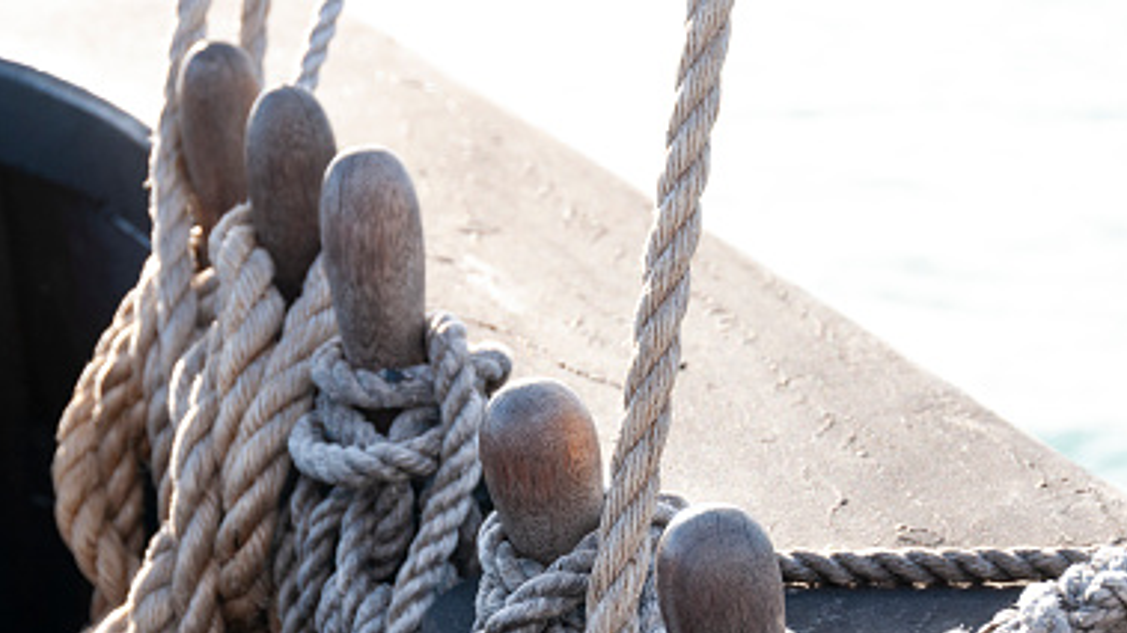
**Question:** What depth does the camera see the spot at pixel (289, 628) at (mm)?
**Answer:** about 1297 mm

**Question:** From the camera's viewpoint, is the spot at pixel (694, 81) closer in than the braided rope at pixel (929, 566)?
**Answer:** yes

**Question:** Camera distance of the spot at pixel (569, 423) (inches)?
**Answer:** about 42.4 in

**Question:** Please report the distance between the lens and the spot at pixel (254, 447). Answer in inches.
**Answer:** about 51.2 in

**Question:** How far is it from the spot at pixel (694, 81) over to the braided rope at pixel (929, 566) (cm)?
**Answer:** about 31.6 cm

